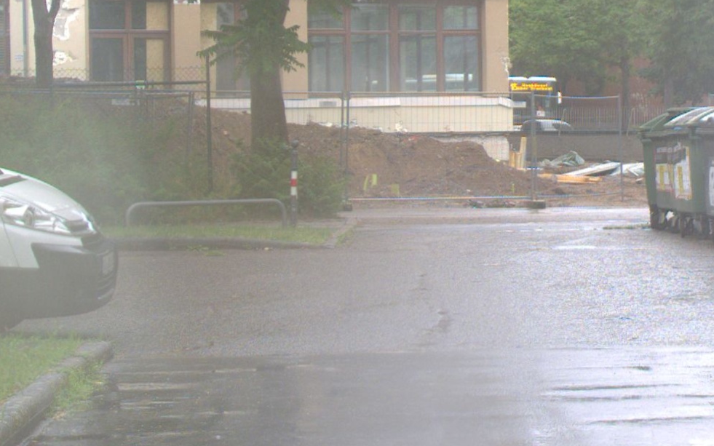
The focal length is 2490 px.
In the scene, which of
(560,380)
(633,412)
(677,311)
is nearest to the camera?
(633,412)

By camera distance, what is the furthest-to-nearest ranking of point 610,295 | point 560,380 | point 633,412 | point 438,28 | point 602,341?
point 438,28 → point 610,295 → point 602,341 → point 560,380 → point 633,412

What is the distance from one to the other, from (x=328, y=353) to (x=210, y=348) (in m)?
0.76

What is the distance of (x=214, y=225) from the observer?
28.2m

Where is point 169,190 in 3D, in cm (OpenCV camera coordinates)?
(-247, -41, 3272)

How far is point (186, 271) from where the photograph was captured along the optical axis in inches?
893

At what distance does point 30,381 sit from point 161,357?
110 inches

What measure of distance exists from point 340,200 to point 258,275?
11.6 metres

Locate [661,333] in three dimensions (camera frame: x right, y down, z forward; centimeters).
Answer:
(201, 73, 1653)

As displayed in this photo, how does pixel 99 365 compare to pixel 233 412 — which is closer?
pixel 233 412

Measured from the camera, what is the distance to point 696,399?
12.9 metres

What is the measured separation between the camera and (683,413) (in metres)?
12.6

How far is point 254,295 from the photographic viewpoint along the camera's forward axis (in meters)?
20.5

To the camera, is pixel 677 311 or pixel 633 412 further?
pixel 677 311

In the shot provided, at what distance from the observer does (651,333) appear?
16455 millimetres

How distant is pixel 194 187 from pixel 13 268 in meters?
17.5

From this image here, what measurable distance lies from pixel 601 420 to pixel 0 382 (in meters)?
3.16

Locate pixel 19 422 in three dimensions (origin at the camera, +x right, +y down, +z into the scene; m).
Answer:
(-1.60, 0.94, 11.84)

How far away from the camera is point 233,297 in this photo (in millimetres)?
20074

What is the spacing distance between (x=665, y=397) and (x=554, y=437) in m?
1.32

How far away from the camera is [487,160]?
53.0 metres

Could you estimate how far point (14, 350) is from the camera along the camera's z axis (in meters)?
14.4
